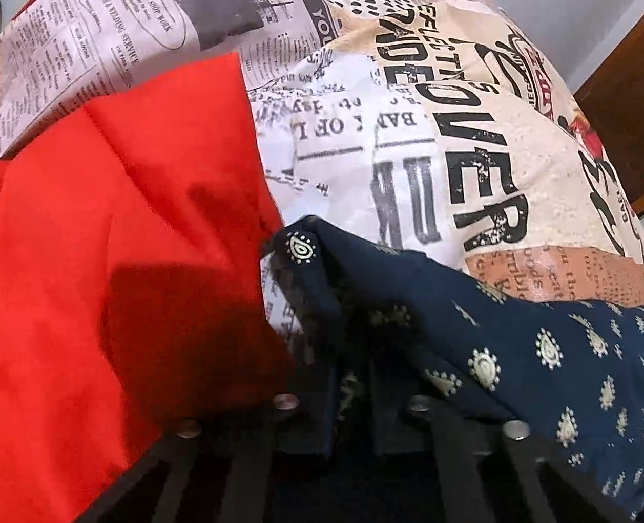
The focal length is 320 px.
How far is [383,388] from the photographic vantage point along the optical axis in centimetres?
8.0

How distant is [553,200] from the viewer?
137mm

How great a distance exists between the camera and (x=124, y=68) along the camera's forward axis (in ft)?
0.470

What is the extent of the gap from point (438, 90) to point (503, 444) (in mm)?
182

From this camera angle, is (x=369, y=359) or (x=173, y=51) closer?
(x=369, y=359)

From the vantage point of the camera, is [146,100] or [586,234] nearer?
[146,100]

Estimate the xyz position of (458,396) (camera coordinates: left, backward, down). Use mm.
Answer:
(-35, -72, 36)

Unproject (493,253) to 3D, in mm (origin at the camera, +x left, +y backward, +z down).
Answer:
(-76, -126, -4)

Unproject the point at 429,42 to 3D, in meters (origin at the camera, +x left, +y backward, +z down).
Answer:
(-0.090, -0.218, -0.197)

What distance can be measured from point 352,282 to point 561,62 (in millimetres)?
2104

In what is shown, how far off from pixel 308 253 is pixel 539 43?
6.133 feet

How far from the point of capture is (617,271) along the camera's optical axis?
139 millimetres

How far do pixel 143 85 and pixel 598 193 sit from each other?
27.5cm

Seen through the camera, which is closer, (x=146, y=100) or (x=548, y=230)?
(x=146, y=100)

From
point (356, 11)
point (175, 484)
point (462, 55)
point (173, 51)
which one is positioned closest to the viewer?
point (175, 484)

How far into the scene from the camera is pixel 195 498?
0.161 feet

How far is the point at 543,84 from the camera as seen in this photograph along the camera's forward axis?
0.249 metres

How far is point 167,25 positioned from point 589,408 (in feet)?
0.957

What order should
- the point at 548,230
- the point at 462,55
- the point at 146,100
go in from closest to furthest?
the point at 146,100 < the point at 548,230 < the point at 462,55

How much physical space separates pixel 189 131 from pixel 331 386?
0.261 feet

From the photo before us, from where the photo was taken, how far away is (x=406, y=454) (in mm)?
59

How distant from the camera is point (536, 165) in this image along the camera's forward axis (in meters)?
0.143

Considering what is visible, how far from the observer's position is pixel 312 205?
0.470 feet
